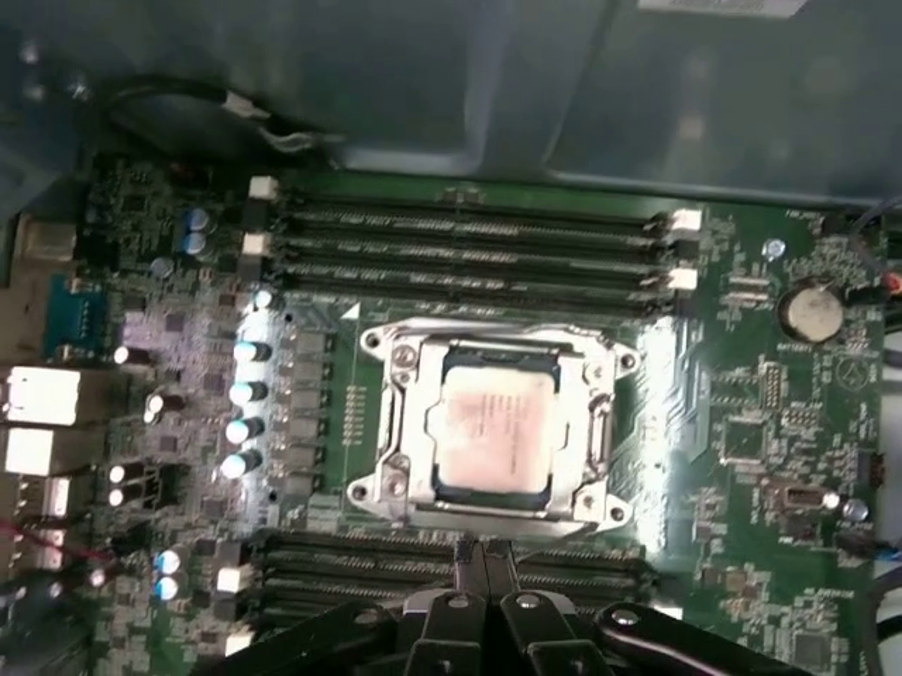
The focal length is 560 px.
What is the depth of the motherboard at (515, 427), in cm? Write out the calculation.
True size ~ 28.8 cm
Opposite edges: (111, 416), (877, 438)
Apparent size = sqrt((877 - 111)**2 + (438 - 416)**2) = 766 px
Depth = focal length * true size / apparent size = 560 * 28.8 / 766 = 21.1 cm
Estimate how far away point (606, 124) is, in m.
0.164
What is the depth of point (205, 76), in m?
0.156
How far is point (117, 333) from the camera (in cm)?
21.0
